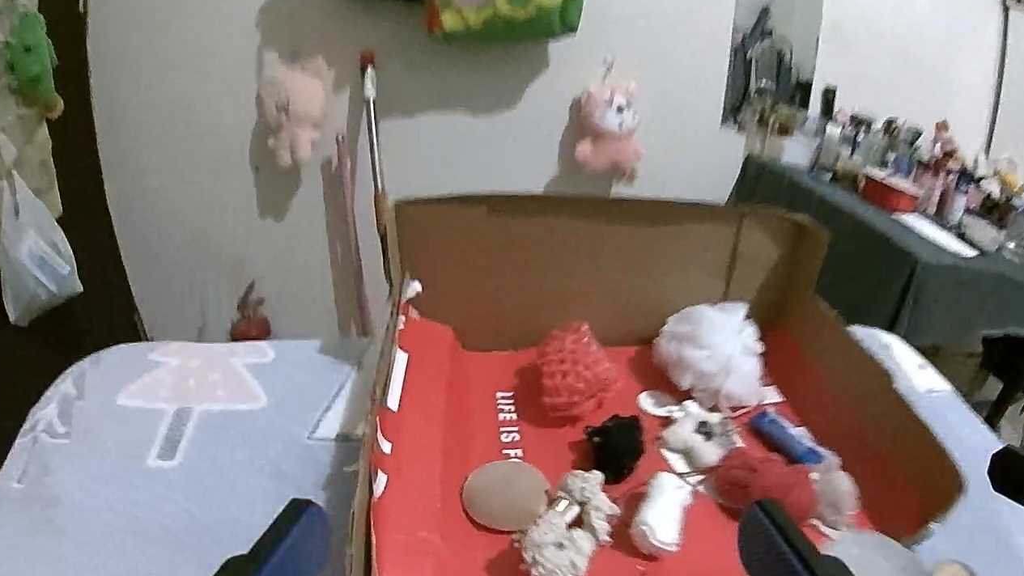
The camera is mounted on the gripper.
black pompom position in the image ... <617, 445>
